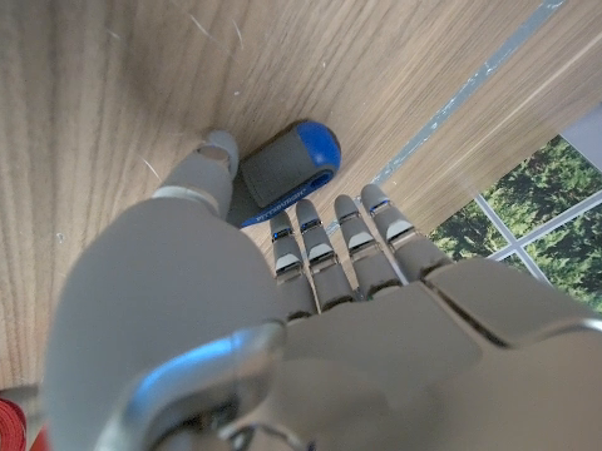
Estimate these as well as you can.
Say the depth of the blue-capped handle at pixel [287, 165]. Use cm. No need to be exact. -> 15 cm
Which is the more distant of the spot at [26, 219] and the spot at [371, 104]? -> the spot at [371, 104]
i need the depth for the spot at [294, 163]
Use cm. No need to be exact. -> 15 cm
Is the spot at [14, 281] nearer the camera than the spot at [168, 143] is? (Y/N) -> N
The spot at [417, 158] is how far from the camera? Use cm. No need to be exact. -> 25 cm
dist the blue-capped handle at pixel [287, 165] to the spot at [371, 104]? Use cm. No need to be exact. -> 7 cm
